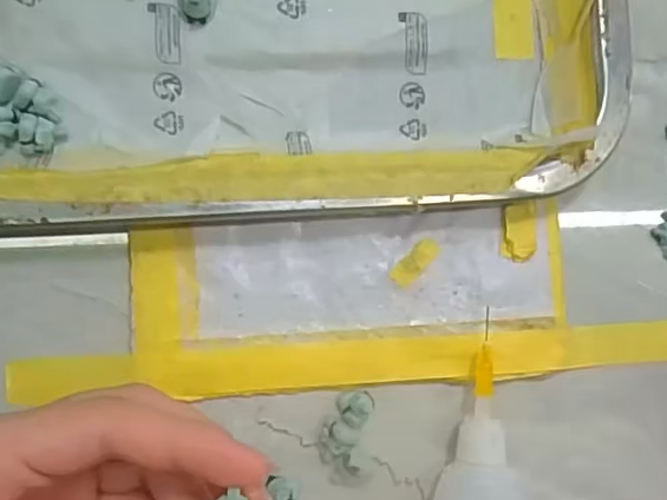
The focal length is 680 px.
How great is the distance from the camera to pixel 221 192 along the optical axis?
0.219 meters

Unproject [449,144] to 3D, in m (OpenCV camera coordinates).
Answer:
(0.042, -0.038, 0.248)

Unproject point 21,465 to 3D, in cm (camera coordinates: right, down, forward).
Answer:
(-7.5, 5.2, 16.5)

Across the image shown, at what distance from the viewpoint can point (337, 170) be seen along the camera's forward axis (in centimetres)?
22.6

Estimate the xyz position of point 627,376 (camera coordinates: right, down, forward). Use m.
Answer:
(0.113, 0.049, 0.259)

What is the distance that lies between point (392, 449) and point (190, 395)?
0.244ft

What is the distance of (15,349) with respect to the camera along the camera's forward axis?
0.229 metres

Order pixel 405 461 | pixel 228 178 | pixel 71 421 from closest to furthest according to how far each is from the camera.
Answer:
1. pixel 71 421
2. pixel 228 178
3. pixel 405 461

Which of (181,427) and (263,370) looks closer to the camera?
(181,427)

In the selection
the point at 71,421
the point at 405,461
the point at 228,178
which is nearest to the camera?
the point at 71,421

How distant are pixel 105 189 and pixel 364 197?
0.269ft

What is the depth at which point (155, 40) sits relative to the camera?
0.764ft

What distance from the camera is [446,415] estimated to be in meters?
0.247

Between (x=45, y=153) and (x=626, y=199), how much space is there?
21.3cm

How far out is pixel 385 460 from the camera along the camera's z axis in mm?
244

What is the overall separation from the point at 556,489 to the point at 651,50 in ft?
0.570

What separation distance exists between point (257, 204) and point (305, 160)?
22 mm

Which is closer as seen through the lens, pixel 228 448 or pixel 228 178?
pixel 228 448

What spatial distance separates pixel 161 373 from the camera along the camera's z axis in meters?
0.230

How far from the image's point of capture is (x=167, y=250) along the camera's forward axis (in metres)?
0.235

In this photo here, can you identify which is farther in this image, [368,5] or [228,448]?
[368,5]

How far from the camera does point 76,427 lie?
16.7 centimetres

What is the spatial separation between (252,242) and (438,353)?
78 mm
